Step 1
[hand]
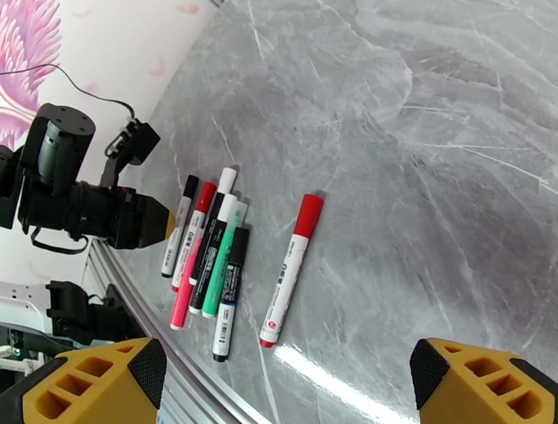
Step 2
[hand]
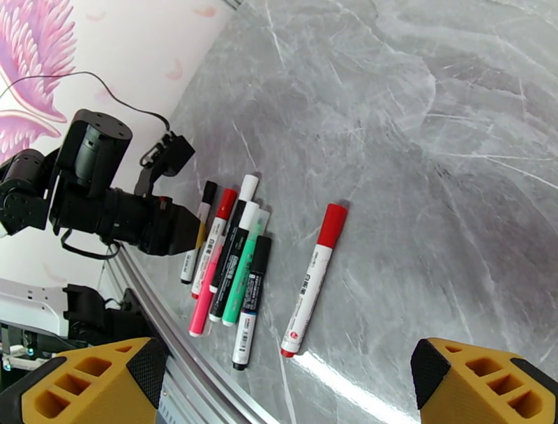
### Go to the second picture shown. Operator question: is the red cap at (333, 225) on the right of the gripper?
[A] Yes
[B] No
[A] Yes

